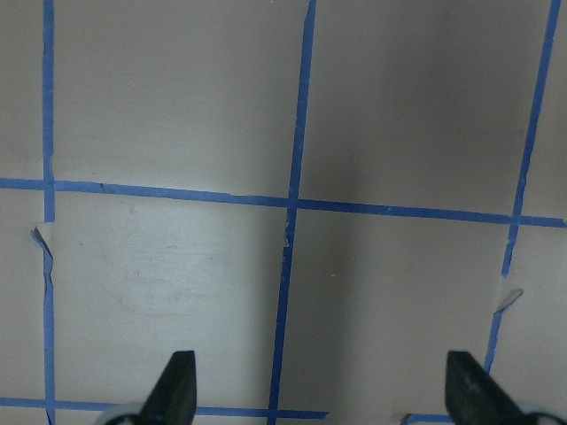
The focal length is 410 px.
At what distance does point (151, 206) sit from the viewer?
41.3cm

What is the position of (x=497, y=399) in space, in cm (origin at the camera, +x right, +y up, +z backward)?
(5.8, -5.2, -11.3)

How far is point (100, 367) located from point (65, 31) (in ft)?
1.12

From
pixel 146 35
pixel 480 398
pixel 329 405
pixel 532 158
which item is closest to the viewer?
pixel 480 398

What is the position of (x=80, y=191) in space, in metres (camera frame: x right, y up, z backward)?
(-0.206, 0.020, -0.406)

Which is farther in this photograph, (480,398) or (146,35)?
(146,35)

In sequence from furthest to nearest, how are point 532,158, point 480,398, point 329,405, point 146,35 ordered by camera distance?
1. point 329,405
2. point 532,158
3. point 146,35
4. point 480,398

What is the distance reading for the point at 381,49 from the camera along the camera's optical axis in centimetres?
40.2

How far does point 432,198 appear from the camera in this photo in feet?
1.42

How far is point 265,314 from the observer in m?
0.44

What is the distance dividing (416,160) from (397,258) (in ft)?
0.34

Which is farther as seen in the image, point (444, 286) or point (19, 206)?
point (444, 286)

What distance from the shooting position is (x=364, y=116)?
0.41 metres

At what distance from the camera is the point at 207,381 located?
45.0cm

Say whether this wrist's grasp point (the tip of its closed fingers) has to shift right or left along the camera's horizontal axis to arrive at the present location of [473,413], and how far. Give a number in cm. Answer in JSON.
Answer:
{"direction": "right", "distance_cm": 4.4}

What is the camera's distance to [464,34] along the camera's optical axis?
1.327ft

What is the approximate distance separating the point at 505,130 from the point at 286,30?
24.6 cm

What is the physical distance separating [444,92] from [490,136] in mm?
68

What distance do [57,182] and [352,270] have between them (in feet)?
1.02

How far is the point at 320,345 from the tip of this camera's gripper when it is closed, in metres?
0.31

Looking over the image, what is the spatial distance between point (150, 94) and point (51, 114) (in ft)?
0.32

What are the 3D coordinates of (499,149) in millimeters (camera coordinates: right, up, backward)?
(221, 65, -427)

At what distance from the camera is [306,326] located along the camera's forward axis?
447 millimetres

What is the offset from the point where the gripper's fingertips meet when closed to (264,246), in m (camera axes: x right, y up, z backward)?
(-0.036, 0.022, -0.268)

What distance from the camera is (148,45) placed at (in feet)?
1.27

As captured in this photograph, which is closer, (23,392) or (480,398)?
(480,398)

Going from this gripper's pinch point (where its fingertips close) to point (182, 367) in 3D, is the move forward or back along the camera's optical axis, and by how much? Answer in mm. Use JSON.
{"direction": "back", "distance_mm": 28}
